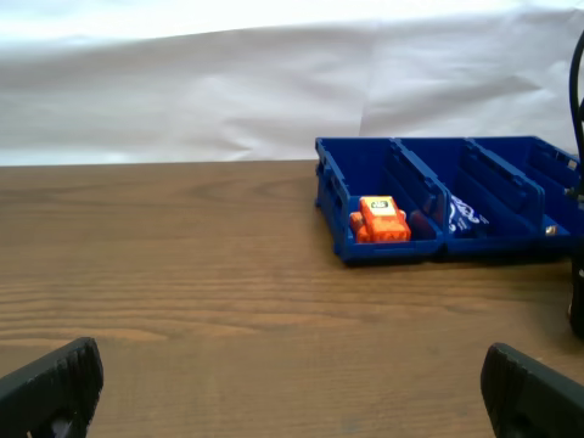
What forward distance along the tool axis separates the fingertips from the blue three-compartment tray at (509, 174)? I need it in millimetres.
340 millimetres
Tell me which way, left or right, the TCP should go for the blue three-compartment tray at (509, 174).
right
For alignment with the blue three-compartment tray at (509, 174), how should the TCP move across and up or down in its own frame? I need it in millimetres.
right 219 millimetres, down 69 millimetres
